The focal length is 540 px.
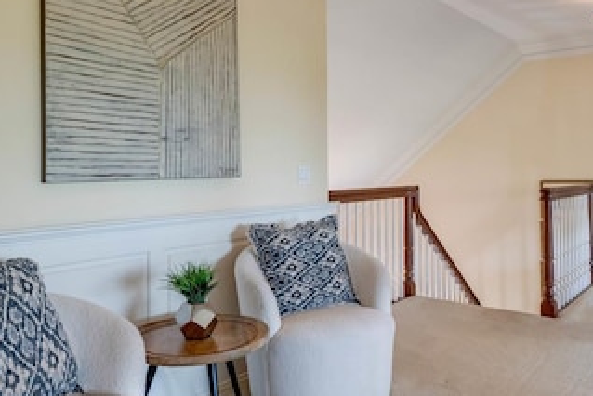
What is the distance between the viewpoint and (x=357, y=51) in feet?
16.1

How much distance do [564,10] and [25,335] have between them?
18.3 feet

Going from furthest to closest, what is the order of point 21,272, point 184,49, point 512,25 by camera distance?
point 512,25, point 184,49, point 21,272

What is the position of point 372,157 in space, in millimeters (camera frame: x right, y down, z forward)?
(978, -530, 6814)

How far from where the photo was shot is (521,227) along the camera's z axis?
6.84 meters

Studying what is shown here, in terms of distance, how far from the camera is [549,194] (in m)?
4.11

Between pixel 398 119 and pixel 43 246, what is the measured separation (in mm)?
4961

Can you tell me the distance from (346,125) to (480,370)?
129 inches

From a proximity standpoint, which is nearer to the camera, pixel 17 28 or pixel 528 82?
pixel 17 28

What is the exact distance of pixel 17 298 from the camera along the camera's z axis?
5.77 ft

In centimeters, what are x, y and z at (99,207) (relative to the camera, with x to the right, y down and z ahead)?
(-85, 3, 238)

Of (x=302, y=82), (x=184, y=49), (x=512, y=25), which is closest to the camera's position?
(x=184, y=49)

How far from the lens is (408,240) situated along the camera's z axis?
456 centimetres

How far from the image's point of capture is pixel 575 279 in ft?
15.6

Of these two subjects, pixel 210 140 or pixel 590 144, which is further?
pixel 590 144

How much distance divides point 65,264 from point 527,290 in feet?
19.6

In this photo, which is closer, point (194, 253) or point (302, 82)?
point (194, 253)

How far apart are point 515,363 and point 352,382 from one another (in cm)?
124

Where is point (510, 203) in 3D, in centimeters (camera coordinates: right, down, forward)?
(277, 6, 690)

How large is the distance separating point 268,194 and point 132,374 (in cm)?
152

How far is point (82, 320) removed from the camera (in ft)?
6.40

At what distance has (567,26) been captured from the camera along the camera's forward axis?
5.93 metres

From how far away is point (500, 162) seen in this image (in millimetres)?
6943
